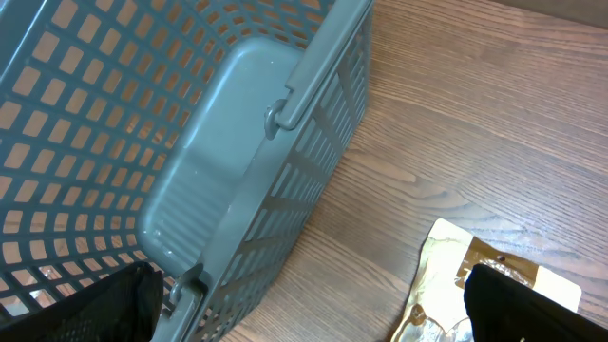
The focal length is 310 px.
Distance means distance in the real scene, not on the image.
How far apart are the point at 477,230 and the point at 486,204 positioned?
3.3 cm

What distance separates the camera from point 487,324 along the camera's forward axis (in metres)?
0.08

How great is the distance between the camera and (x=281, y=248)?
337mm

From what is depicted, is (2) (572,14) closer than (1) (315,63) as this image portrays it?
No

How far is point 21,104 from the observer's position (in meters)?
0.27

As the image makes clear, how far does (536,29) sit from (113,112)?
52.0cm

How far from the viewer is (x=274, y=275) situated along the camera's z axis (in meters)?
0.38

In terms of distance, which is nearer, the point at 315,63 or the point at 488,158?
the point at 315,63

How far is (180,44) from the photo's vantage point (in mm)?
383

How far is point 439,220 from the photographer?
0.37 m

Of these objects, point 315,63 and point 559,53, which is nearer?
point 315,63

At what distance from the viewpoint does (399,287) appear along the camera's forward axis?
0.38 meters

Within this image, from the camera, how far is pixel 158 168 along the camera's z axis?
1.492 feet

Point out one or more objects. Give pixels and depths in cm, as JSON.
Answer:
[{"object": "snack pouch", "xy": [442, 275], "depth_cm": 34.3}]

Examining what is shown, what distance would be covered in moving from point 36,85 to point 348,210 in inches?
13.82

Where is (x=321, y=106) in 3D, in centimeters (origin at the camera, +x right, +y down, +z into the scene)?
(1.1, -4.4, 20.8)

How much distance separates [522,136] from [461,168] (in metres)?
0.08

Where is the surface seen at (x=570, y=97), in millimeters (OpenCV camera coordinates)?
(310, -87, 357)
